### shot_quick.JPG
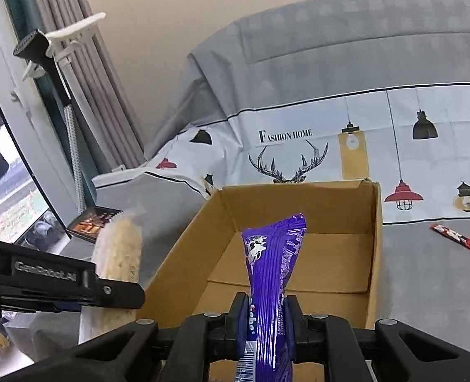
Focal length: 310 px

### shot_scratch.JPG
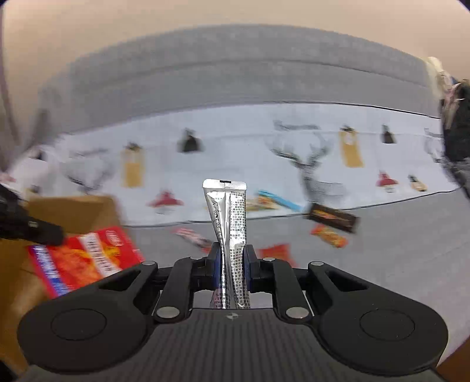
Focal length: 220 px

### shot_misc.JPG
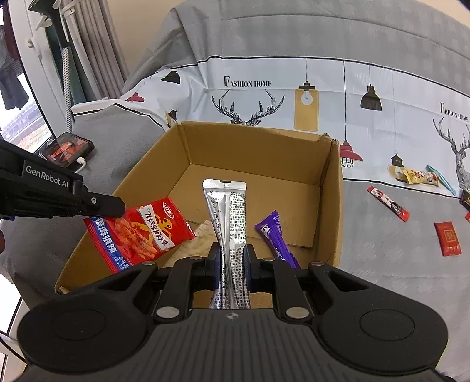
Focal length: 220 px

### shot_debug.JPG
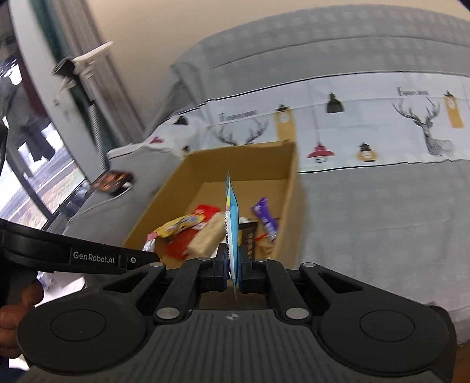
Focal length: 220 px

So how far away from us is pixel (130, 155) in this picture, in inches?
23.6 in.
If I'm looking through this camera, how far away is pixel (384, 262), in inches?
12.1 in.
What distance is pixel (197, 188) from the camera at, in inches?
23.4 in.
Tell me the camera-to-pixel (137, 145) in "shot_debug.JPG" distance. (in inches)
24.0 in.
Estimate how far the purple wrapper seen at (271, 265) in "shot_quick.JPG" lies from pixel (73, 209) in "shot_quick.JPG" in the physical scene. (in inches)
48.3 in.
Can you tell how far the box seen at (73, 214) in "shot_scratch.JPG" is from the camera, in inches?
14.7 in.
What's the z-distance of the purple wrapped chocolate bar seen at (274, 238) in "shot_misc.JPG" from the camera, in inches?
11.3 in.
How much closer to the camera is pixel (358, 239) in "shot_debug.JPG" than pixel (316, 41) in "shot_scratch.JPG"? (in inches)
5.7 in.
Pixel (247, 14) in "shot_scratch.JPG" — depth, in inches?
20.1 in.
